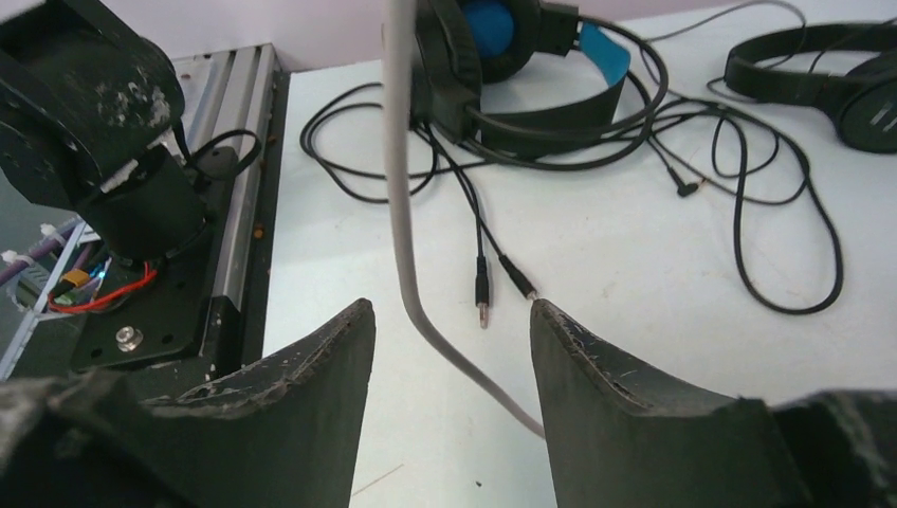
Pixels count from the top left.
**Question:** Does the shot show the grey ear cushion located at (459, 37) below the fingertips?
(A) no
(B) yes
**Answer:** (A) no

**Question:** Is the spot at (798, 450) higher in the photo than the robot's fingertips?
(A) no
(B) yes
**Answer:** (A) no

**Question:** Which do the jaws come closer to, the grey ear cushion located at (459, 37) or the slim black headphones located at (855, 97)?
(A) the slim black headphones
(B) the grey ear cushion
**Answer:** (B) the grey ear cushion

